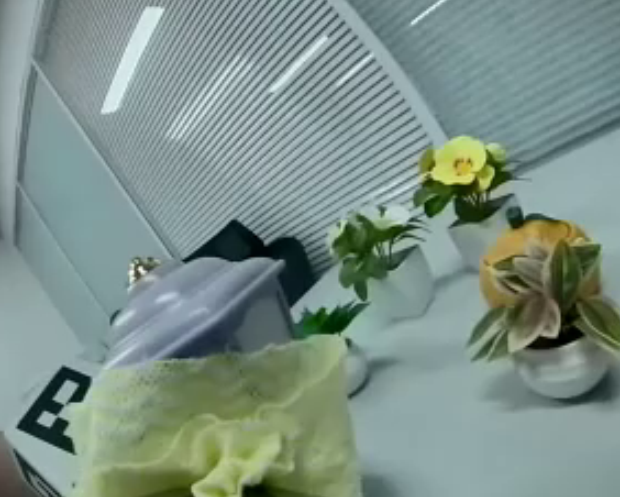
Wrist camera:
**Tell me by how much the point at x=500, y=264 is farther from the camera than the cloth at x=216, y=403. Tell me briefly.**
About 11.8 cm further away.

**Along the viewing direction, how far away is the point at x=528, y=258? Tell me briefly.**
19.4 cm from the camera.

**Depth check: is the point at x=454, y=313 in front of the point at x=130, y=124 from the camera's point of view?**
yes

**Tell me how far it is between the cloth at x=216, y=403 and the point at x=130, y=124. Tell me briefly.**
That's roughly 139.8 cm.

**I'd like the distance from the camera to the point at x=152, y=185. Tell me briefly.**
The point at x=152, y=185 sits about 127.6 cm away.

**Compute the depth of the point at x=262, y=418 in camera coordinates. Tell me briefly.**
Looks like 10.0 cm.

